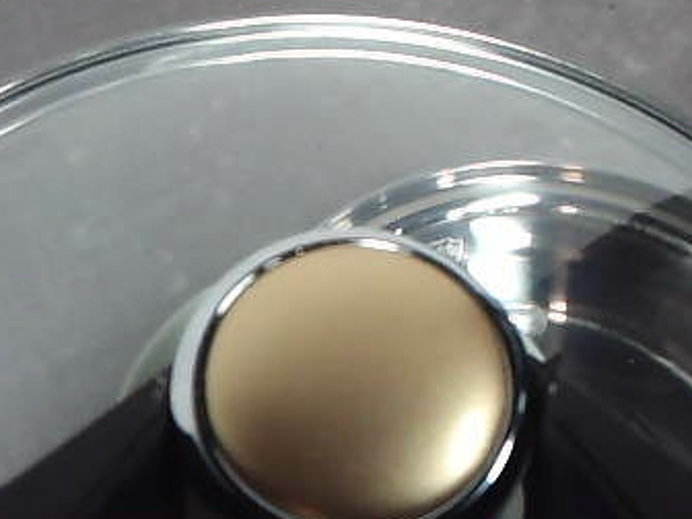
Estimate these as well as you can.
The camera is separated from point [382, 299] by 4.3 inches.
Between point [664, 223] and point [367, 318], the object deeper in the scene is point [664, 223].
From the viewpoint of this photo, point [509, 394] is 4.2 inches away.
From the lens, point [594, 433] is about 4.2 inches away.
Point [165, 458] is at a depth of 4.4 inches.
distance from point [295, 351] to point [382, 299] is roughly 0.5 inches
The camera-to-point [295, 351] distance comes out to 4.2 inches.
